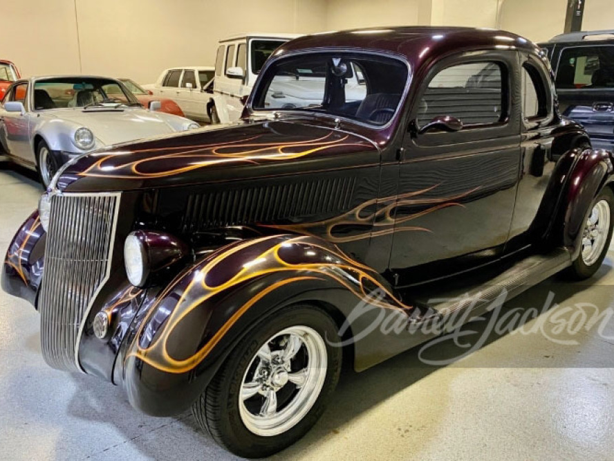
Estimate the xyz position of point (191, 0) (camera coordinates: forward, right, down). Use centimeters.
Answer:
(1429, -326, -652)

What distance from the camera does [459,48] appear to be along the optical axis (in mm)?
2610

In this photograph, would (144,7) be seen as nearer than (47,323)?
No

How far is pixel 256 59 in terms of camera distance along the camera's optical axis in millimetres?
8417

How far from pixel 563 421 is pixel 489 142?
4.87 feet

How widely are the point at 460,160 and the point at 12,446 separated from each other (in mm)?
2477

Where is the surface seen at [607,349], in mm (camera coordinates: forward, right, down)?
(2855, 1732, 687)

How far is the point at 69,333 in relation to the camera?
6.75ft

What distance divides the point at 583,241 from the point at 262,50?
6406mm

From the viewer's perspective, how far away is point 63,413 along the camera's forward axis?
227cm

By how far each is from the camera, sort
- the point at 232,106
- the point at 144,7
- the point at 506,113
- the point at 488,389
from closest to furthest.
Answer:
1. the point at 488,389
2. the point at 506,113
3. the point at 232,106
4. the point at 144,7

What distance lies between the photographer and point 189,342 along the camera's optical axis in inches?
65.7

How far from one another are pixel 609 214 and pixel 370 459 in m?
2.88

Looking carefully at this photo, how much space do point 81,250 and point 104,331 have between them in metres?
0.35

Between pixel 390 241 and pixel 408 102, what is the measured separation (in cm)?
70

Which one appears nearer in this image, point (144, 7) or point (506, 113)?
point (506, 113)

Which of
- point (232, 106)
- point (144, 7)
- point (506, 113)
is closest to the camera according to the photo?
point (506, 113)

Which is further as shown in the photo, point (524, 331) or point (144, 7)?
point (144, 7)

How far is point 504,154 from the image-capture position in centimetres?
293

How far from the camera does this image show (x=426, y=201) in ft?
8.57

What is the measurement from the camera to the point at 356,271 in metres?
2.12

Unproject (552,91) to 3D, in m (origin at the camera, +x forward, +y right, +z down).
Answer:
(3.36, 1.66, -0.94)

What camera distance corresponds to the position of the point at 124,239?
1969mm
